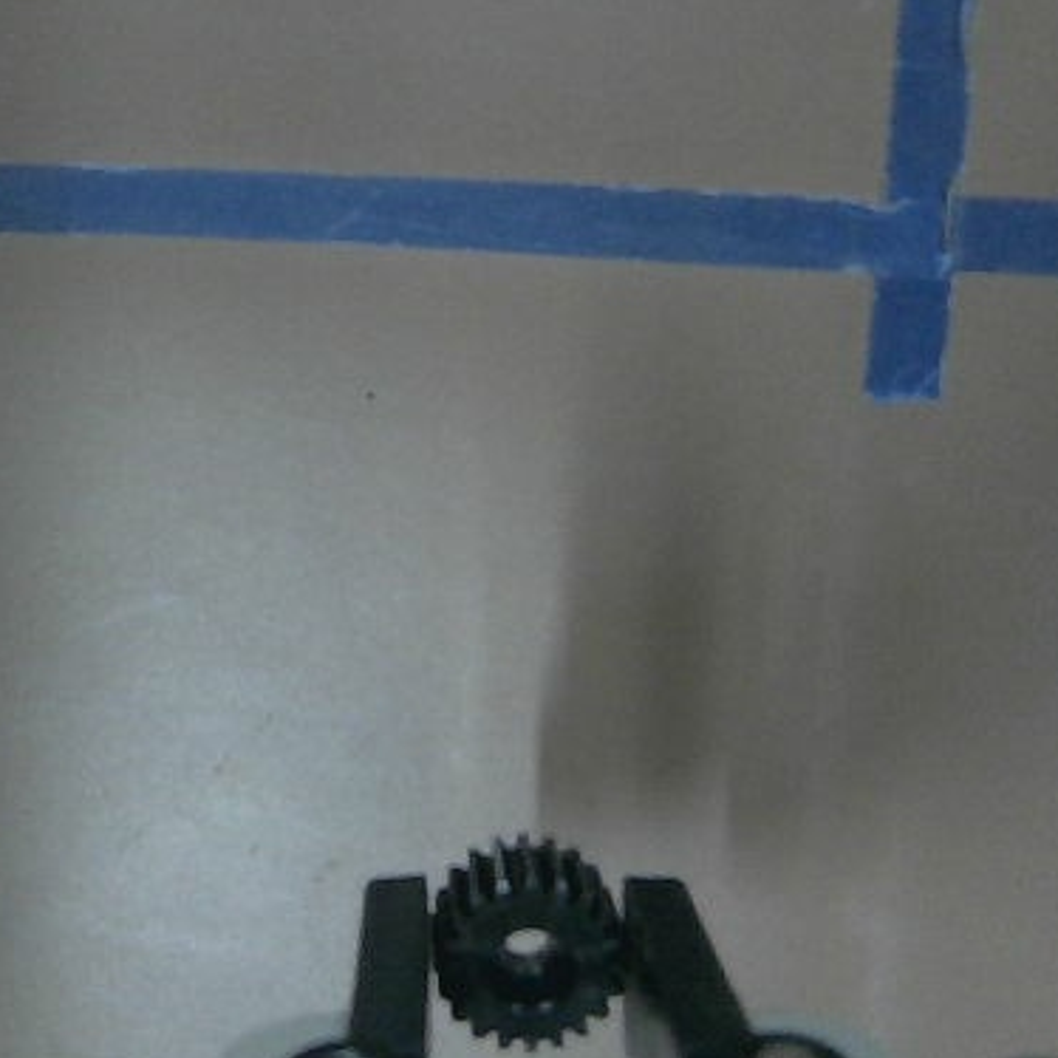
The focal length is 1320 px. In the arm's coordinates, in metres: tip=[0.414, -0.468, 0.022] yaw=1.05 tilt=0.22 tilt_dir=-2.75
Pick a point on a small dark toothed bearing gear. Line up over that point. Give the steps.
Small dark toothed bearing gear: pixel (524, 917)
Going straight down, the gripper lands at: (524, 960)
Gap right in the picture ≈ 0.002 m
Gap up in the picture ≈ 0.010 m
Picture right, in the arm's axes = (cos(yaw), sin(yaw)) = (cos(1.05), sin(1.05)) = (0.498, 0.867)
Picture up, in the arm's axes = (-sin(yaw), cos(yaw)) = (-0.867, 0.498)
Move = gap right × picture right + gap up × picture up = 0.002 × (0.498, 0.867) + 0.010 × (-0.867, 0.498) = (-0.008, 0.007) m
New position = tip + move = (0.414, -0.468) + (-0.008, 0.007) = (0.406, -0.461) m
Distance to move = √((-0.008)² + 0.007²) = 0.011 m
Lined up to begin with (within 0.02 m)? 0.011 < 0.02, so yes
